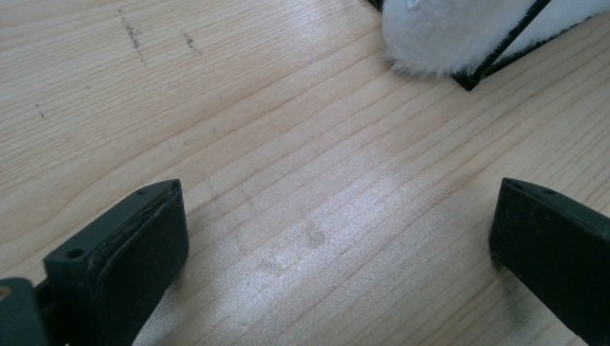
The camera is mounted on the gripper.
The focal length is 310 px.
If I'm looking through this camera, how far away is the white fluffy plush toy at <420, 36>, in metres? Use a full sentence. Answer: In this image, the depth of the white fluffy plush toy at <420, 36> is roughly 0.112 m.
